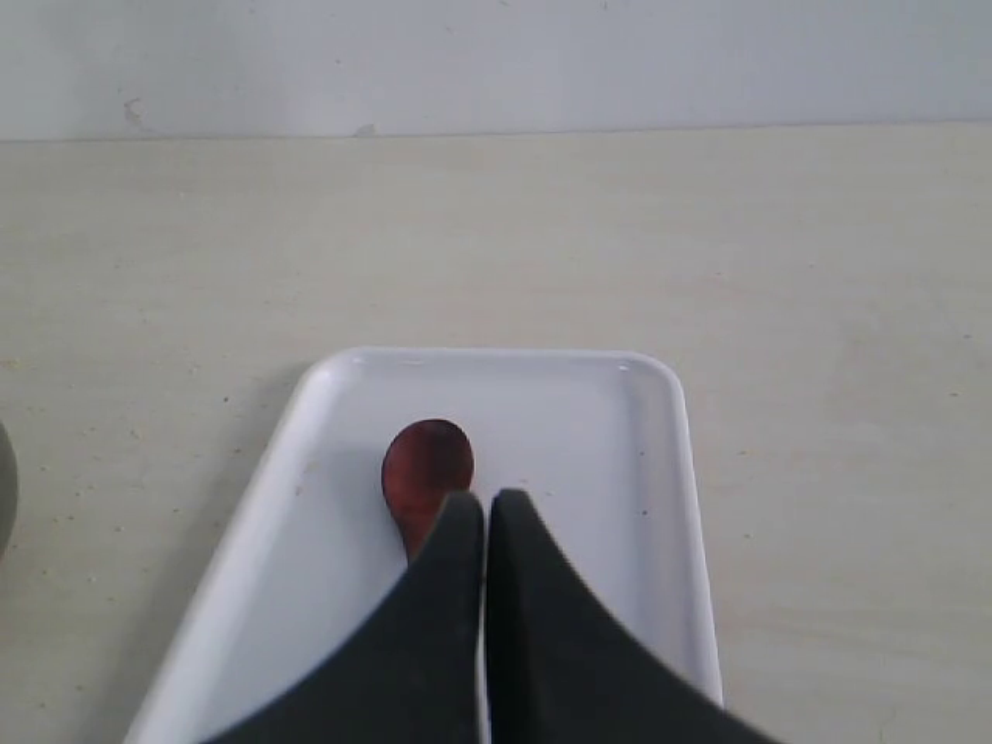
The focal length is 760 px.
Q1. Horizontal alignment with the tray at column 659, row 467 requires moving which way, left or right?
A1. Right

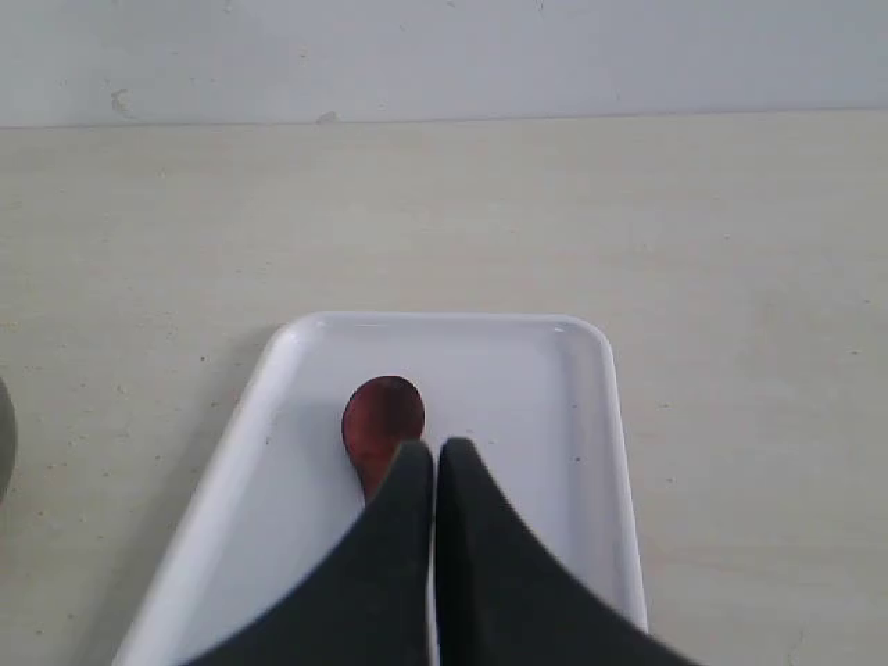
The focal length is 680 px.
Q2. Horizontal alignment with the tray at column 554, row 404 requires moving which way, left or right?
A2. Right

